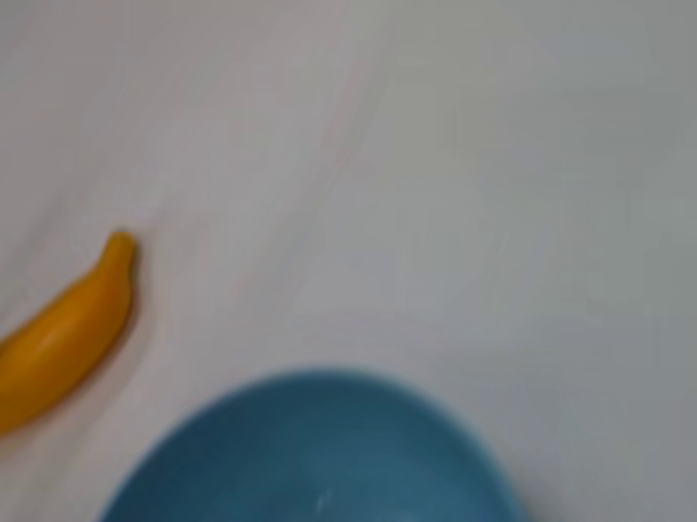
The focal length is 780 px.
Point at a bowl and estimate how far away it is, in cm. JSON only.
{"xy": [311, 451], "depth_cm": 27.6}
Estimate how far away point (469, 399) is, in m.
0.30
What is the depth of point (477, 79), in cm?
39.9
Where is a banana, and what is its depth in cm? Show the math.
Pixel: (52, 342)
Edges: (35, 317), (88, 376)
Size in pixels = √((88 − 35)² + (376 − 317)²) = 79 px
Actual size ≈ 3.6 cm
Depth = focal length × actual size ÷ size in pixels = 780 × 3.6 ÷ 79 = 35.5 cm
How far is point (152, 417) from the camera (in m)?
0.34
